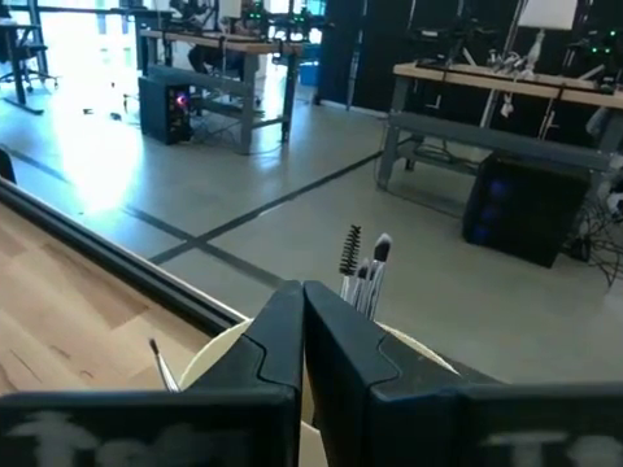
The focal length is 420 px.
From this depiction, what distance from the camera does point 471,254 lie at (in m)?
2.366

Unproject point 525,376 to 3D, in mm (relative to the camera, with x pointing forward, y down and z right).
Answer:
(1604, 518, 766)

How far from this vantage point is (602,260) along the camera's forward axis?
98.65 inches

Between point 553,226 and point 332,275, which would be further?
point 553,226

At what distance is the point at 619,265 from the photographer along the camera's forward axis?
2.467 meters

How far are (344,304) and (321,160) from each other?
3.435 meters

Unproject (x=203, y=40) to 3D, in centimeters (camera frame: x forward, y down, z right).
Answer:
(303.4, -142.7, -80.3)

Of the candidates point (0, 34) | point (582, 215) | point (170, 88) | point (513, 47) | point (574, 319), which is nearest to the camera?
point (574, 319)

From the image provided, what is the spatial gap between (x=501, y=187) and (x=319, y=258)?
1054 millimetres

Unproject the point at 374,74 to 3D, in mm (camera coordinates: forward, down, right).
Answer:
(4812, -1789, 695)

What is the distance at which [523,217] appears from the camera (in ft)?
7.673

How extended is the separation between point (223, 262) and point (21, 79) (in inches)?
141.38

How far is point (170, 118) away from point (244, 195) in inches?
47.41

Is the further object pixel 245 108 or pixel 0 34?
pixel 0 34

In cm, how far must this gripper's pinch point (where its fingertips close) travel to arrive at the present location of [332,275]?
192.8

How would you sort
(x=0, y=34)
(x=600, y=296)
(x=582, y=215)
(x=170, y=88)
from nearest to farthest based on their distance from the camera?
(x=600, y=296)
(x=582, y=215)
(x=170, y=88)
(x=0, y=34)

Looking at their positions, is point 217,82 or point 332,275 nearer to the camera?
point 332,275

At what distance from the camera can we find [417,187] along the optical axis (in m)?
3.159

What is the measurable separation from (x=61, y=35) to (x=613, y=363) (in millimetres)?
5530

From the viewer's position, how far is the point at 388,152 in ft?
9.849

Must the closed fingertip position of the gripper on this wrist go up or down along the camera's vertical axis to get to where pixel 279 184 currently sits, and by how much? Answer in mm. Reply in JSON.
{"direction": "up", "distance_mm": 356}

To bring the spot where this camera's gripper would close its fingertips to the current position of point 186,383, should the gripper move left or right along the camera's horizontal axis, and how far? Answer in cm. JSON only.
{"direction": "left", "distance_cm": 6.1}

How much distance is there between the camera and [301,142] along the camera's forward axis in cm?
389.6

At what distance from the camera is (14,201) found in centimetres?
49.7

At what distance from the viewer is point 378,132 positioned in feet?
14.551

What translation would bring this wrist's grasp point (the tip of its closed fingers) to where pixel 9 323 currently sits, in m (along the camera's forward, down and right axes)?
(0.221, 0.059, -0.254)

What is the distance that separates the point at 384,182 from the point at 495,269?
104.9 cm
